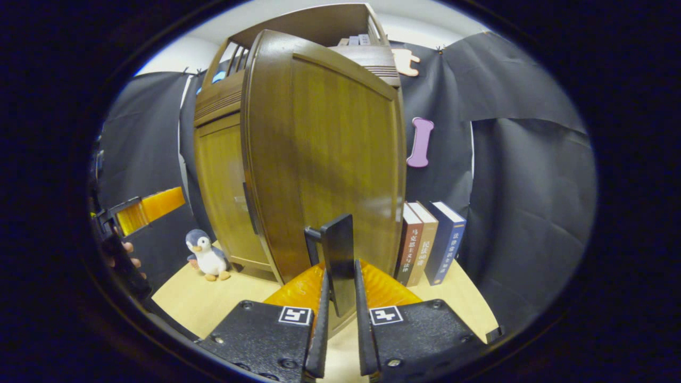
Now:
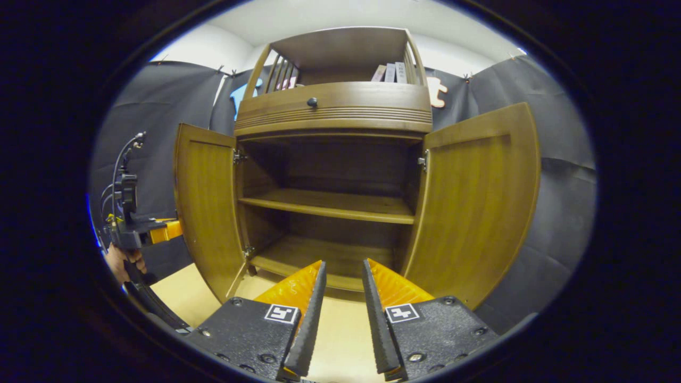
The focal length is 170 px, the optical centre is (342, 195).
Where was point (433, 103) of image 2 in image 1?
[405, 72]
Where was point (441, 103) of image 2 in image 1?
[415, 72]
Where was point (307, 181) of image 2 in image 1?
hidden
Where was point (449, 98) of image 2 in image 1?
[422, 67]
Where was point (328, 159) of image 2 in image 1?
hidden
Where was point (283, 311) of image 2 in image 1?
on the gripper
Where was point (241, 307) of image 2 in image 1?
on the gripper
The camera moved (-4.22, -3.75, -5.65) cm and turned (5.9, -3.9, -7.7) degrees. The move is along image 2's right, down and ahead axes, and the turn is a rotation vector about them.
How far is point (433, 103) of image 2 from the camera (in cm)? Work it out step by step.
In image 1: (405, 72)
Lens distortion: too large to triangulate
Depth: about 87.4 cm
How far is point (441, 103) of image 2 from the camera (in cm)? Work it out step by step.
In image 1: (415, 72)
Lens distortion: too large to triangulate
Depth: about 86.9 cm
